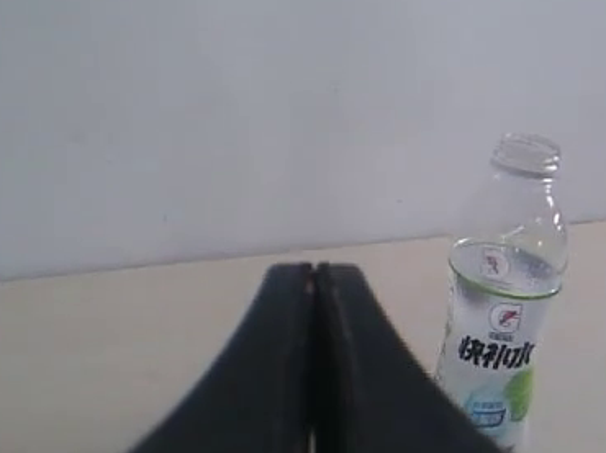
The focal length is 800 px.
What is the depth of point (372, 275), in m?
0.76
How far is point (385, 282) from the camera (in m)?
0.75
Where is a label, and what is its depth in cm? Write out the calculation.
Location: (485, 370)
Opposite edges: (446, 337), (534, 354)
Size in the image = √((534 - 446)² + (354 - 337)²) = 90 px
Actual size ≈ 5.3 cm
Depth = focal length · actual size / size in the image = 800 · 5.3 / 90 = 47.1 cm
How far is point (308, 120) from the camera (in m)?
0.74
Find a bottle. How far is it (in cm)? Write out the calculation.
Location: (506, 259)
Opposite edges: (450, 276), (549, 300)
Size in the image = √((549 - 450)² + (300 - 276)²) = 102 px
Actual size ≈ 5.8 cm
Depth = focal length · actual size / size in the image = 800 · 5.8 / 102 = 45.5 cm
